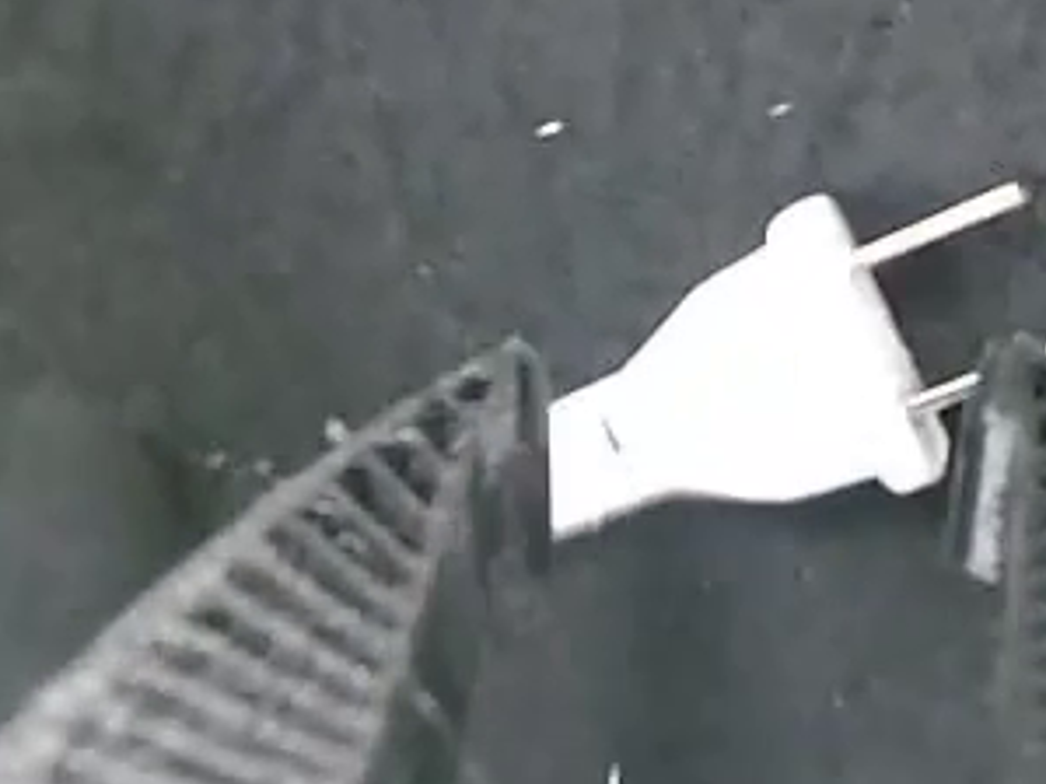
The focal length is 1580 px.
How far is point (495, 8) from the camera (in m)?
0.138
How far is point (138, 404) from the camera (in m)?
0.150
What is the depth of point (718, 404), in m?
0.131
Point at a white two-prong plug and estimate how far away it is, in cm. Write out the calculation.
Location: (778, 390)
Opposite edges: (772, 223), (807, 494)
Size in the image = √((807 − 772)² + (494 − 223)²) = 273 px
Actual size ≈ 2.2 cm
Depth = focal length × actual size ÷ size in the image = 1580 × 2.2 ÷ 273 = 12.7 cm
